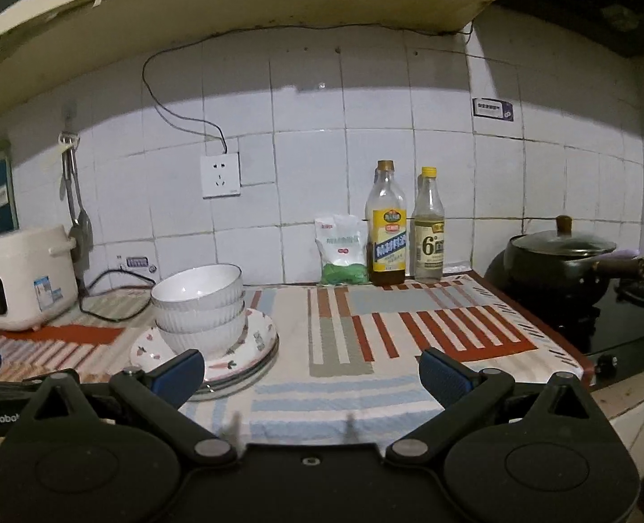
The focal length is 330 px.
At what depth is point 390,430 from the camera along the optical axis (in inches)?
12.83

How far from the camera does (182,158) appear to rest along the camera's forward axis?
2.219 ft

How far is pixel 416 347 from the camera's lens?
45.3 cm

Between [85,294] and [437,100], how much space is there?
3.308 feet

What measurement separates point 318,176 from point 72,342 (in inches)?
23.81

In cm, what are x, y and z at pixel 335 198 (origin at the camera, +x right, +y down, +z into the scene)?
(3.1, -13.7, 72.0)

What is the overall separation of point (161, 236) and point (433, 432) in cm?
77.7

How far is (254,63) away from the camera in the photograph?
62.8cm

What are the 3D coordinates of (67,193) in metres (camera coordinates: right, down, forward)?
(-0.647, -0.183, 0.659)

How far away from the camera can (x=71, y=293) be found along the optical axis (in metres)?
0.63

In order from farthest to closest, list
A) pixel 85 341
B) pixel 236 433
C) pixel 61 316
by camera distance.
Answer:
pixel 61 316, pixel 85 341, pixel 236 433

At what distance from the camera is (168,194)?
0.70m

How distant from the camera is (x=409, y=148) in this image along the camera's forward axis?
69.6 centimetres

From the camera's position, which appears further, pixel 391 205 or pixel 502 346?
pixel 391 205

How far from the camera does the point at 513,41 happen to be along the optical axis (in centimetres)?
62.1

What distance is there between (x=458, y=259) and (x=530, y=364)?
42.2cm

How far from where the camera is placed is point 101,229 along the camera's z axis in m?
0.70

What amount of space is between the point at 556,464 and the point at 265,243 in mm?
722

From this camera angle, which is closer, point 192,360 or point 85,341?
point 192,360

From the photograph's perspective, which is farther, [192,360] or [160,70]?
[160,70]

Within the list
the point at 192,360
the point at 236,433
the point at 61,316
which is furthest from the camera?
the point at 61,316

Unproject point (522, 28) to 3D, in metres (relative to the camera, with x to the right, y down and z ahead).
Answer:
(0.542, -0.633, 0.609)

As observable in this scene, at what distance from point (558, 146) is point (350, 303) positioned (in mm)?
709
